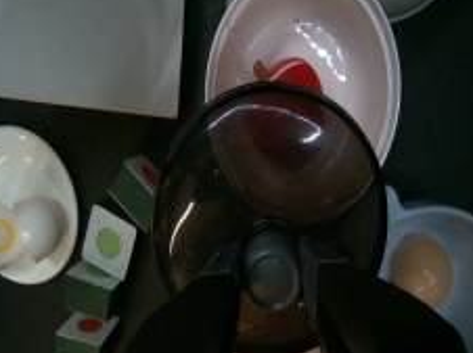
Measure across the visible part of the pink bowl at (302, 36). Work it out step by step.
True size ≈ 10.8 cm
Edges: (224, 15), (401, 79)
Size in pixels = √((401 − 224)² + (79 − 15)²) = 188 px
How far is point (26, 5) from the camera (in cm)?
15.3
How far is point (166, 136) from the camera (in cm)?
25.8
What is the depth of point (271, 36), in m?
0.23
